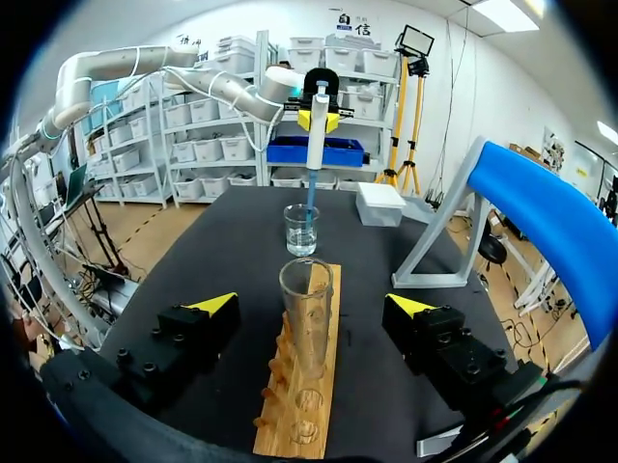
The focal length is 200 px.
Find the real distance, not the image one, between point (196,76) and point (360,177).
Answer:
1.95 m.
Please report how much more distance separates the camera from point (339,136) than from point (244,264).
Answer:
1.73 m.
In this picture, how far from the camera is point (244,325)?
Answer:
0.26 m.
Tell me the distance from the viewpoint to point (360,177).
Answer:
2.16 m.
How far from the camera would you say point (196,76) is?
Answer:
0.42 m.
